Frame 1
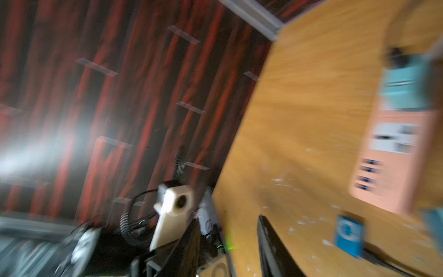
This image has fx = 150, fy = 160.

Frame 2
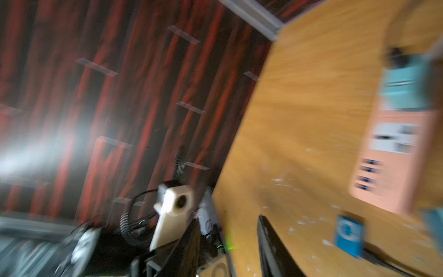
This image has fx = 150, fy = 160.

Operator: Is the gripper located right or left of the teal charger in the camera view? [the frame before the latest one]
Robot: left
